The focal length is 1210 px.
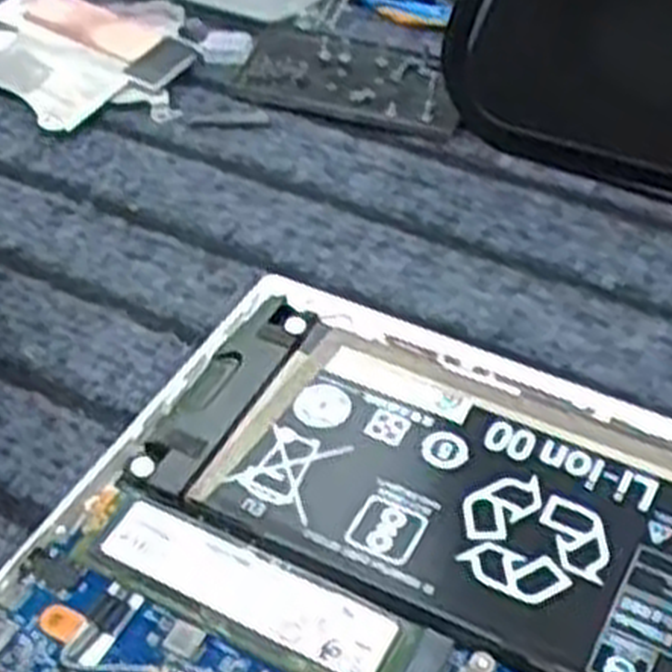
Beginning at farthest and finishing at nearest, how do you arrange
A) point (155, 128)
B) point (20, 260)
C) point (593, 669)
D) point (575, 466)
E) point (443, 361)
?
point (155, 128) → point (20, 260) → point (443, 361) → point (575, 466) → point (593, 669)

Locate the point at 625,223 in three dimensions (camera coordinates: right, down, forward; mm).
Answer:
(86, -33, 367)

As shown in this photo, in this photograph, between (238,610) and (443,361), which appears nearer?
(238,610)

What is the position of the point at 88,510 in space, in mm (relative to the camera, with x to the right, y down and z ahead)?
(-57, 40, 276)

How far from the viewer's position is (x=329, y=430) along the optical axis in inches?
11.35

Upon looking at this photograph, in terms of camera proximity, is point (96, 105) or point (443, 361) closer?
point (443, 361)

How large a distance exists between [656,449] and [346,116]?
17.0 cm

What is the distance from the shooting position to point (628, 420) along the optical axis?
0.301 meters

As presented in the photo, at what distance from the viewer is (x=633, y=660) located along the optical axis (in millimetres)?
246

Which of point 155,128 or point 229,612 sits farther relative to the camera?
point 155,128

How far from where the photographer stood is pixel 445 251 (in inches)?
14.17

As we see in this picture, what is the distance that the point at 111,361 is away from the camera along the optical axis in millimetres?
332

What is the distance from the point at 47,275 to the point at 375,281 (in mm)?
97

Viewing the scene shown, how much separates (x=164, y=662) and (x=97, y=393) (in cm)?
10.0

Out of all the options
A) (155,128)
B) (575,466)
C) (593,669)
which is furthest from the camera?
(155,128)

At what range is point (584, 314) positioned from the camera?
1.121 ft

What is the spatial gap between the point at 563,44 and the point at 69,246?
0.521 ft

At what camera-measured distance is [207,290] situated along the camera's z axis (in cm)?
35.3

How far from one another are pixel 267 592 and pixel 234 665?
0.055 ft

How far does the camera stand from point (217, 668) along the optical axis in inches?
9.72

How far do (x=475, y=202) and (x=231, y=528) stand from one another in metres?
0.151

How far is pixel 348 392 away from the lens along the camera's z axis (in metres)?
0.296

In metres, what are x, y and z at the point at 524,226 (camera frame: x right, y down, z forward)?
(0.056, -0.033, 0.365)
